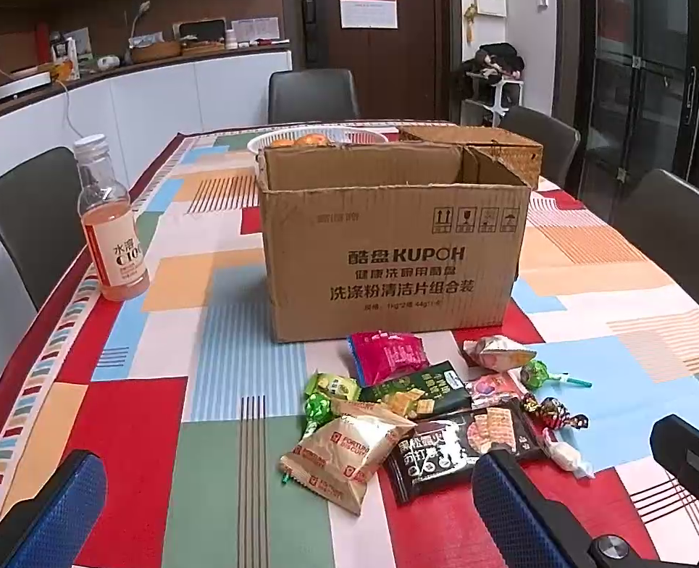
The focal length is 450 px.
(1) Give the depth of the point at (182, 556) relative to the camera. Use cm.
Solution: The depth is 23.0 centimetres.
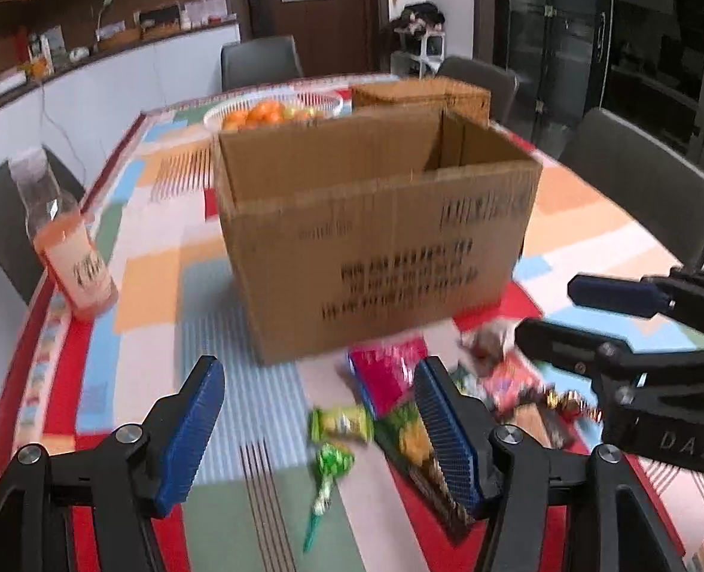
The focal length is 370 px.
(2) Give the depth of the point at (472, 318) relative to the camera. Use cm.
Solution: The depth is 33.4 centimetres.
